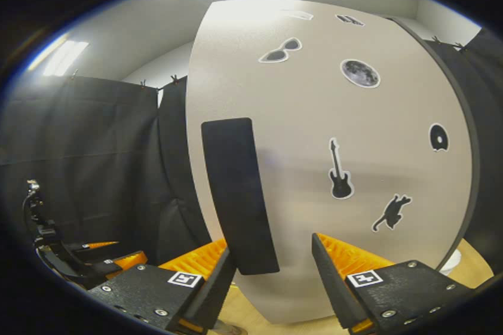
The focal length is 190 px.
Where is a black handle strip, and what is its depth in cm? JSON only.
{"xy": [239, 194], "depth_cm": 11.5}
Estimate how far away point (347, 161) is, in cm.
14.1
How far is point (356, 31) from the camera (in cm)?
12.7
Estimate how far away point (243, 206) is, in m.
0.116
